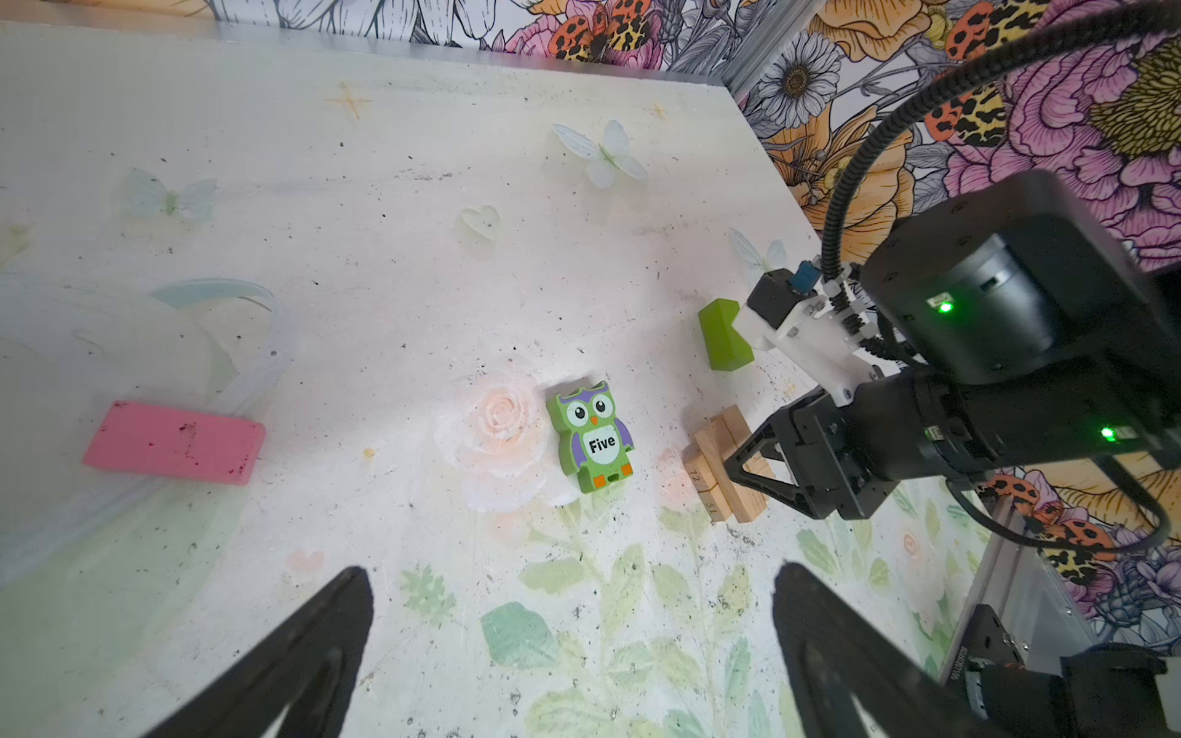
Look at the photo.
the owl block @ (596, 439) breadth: 2.1 in
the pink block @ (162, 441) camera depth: 7.8 in
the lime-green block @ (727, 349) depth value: 15.6 in
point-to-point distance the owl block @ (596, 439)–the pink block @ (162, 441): 9.4 in
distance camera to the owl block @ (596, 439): 11.9 in
